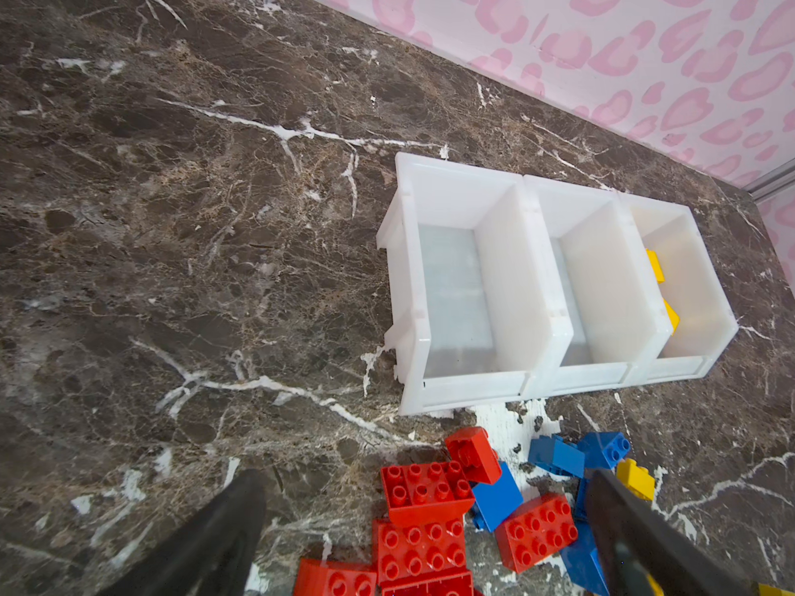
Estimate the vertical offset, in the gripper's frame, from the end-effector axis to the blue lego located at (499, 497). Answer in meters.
0.161m down.
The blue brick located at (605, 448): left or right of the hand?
Right.
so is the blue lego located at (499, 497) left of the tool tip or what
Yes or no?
No.
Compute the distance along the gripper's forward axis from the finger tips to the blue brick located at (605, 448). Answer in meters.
0.139m.
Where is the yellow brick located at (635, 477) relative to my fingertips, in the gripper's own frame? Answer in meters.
0.200m right, then 0.197m down, then 0.147m forward.
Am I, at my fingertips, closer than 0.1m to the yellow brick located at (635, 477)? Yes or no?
No.
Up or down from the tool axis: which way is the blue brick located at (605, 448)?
Down.
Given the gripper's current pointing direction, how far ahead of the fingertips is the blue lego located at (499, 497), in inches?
4.1in.
